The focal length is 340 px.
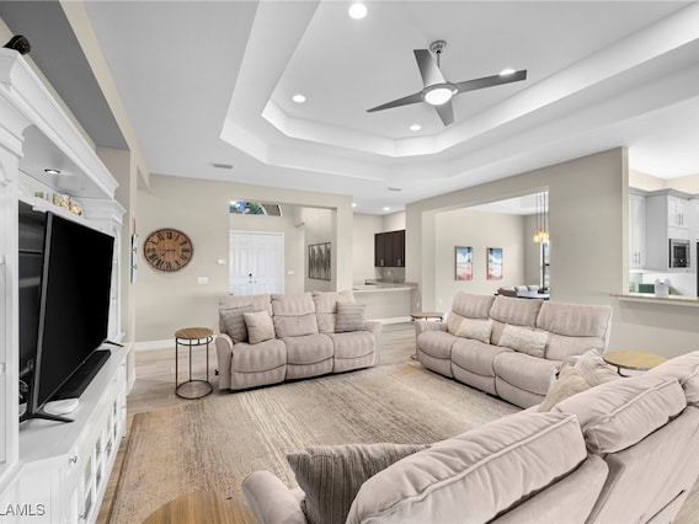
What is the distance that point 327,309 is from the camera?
4.43 m

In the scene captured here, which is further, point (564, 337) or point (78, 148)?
point (564, 337)

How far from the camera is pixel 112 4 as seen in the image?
6.41 ft

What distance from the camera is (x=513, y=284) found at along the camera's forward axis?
31.0ft

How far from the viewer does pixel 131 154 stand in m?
3.48

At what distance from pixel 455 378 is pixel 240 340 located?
244 centimetres

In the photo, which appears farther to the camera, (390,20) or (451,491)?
(390,20)

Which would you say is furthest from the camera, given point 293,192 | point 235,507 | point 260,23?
point 293,192

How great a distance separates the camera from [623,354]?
2.82 metres

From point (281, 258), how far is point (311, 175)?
4211 millimetres

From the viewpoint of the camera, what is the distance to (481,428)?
2.88 feet

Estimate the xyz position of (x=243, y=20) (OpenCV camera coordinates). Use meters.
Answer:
(-0.65, -1.48, 2.09)

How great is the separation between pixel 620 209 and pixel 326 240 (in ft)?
18.7

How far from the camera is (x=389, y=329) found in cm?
682

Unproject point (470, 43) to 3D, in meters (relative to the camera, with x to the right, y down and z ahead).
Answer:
(1.01, -1.82, 2.82)

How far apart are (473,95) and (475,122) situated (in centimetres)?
62

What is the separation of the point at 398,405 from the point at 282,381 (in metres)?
1.31

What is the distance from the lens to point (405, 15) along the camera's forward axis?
249cm

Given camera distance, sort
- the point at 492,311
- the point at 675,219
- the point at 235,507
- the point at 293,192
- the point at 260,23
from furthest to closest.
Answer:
1. the point at 293,192
2. the point at 675,219
3. the point at 492,311
4. the point at 260,23
5. the point at 235,507

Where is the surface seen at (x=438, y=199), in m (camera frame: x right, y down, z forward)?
(1.81, -1.25, 6.85)

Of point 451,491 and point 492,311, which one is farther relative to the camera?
point 492,311

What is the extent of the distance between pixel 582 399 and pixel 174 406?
3268mm

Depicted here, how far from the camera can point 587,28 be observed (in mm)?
2626
